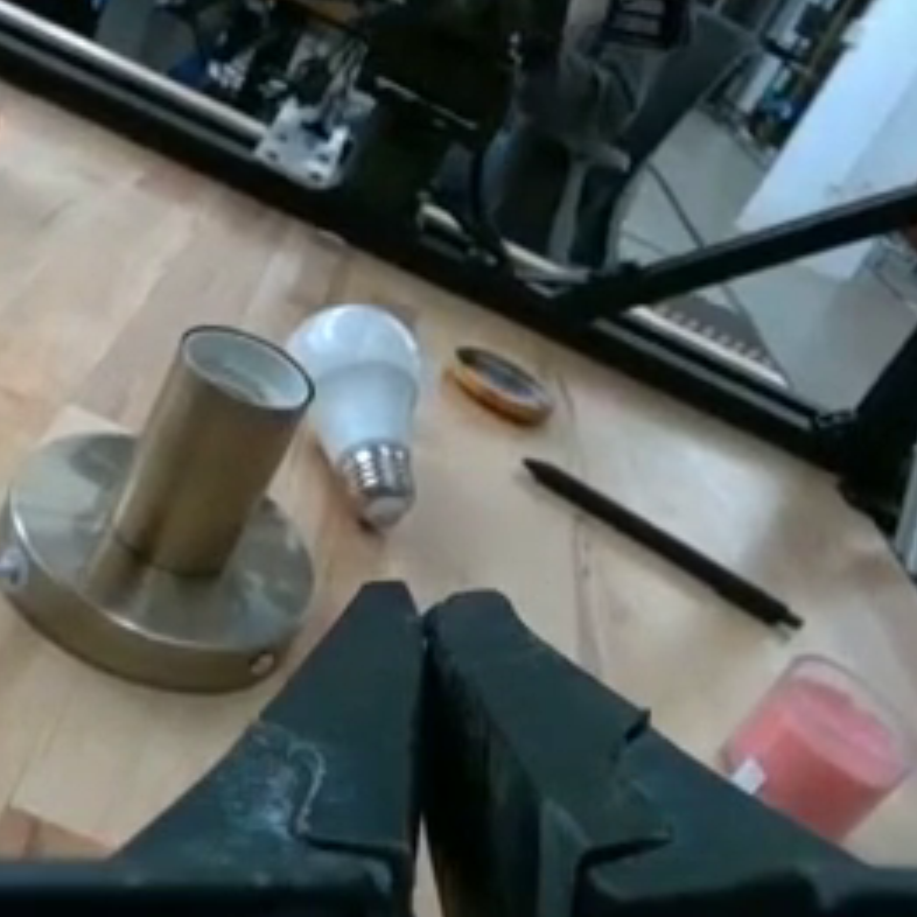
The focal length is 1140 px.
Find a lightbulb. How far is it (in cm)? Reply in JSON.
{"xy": [351, 344], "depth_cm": 47.2}
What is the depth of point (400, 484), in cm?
42.8
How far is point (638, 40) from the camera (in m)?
0.524
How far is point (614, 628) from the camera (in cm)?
45.0
